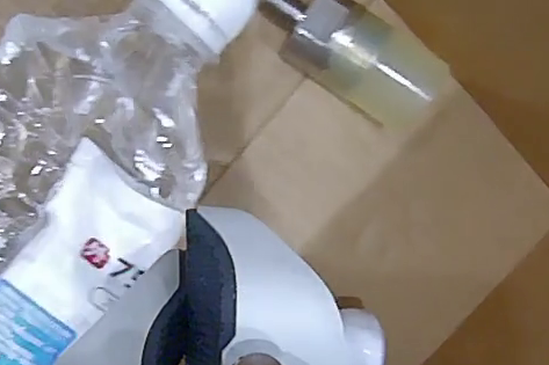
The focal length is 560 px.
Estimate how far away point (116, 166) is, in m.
0.146
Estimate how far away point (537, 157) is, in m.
0.191
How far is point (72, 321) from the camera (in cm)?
14.9
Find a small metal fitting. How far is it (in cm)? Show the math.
Position in the image: (356, 56)
Endpoints: (324, 87), (375, 14)
Span in pixels = √((375 - 324)² + (87 - 14)²) = 89 px
Real span ≈ 2.7 cm
Depth = focal length × real span / span in pixels = 560 × 2.7 / 89 = 17.0 cm
